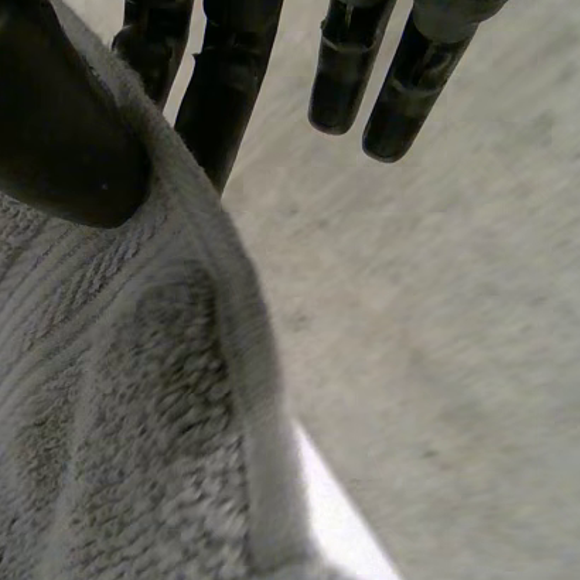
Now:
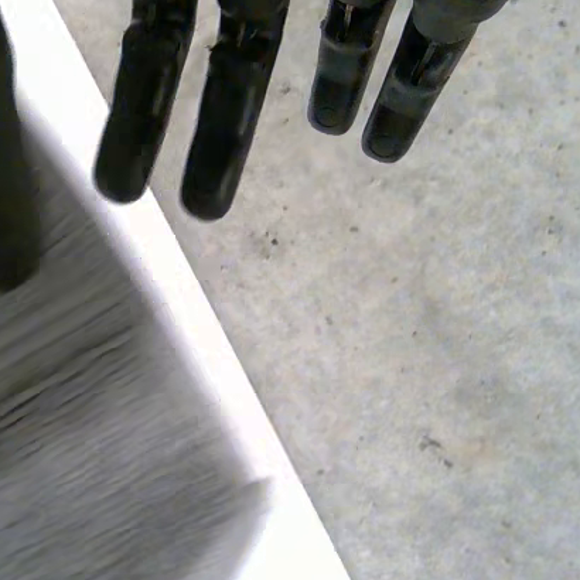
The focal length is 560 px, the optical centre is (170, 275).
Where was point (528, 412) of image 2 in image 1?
[494, 425]
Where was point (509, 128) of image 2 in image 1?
[452, 223]
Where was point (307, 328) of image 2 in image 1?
[332, 378]
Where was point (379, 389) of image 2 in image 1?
[390, 418]
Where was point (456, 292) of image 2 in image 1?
[432, 343]
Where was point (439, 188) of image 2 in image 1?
[410, 270]
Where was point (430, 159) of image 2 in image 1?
[401, 250]
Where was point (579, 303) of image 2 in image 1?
[517, 344]
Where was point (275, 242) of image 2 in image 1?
[302, 319]
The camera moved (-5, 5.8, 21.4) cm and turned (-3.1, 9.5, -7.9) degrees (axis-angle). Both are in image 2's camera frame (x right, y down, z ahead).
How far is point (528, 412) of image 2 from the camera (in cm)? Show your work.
Same point in image 1: (494, 425)
Lens distortion: small
Without the rotation = (494, 425) rotated by (3.1, -9.5, 7.9) degrees = (358, 417)
Shift in x = 358 − 528 = -170 px
Pixels from centre = 358 − 170 = 188 px
Depth = (focal length × move right − pixels from centre × move ahead) ÷ shift = (560 × (-5) − 188 × 21.4) ÷ (-170) = (-2800 − 4023.2) ÷ (-170) = -6823.2 ÷ (-170) = 40.1 cm
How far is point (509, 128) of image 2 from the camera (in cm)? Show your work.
Same point in image 1: (452, 223)
Lens distortion: small
Without the rotation = (452, 223) rotated by (3.1, -9.5, 7.9) degrees = (351, 228)
Shift in x = 351 − 509 = -158 px
Pixels from centre = 351 − 170 = 181 px
Depth = (focal length × move right − pixels from centre × move ahead) ÷ shift = (560 × (-5) − 181 × 21.4) ÷ (-158) = (-2800 − 3873.4) ÷ (-158) = -6673.4 ÷ (-158) = 42.2 cm
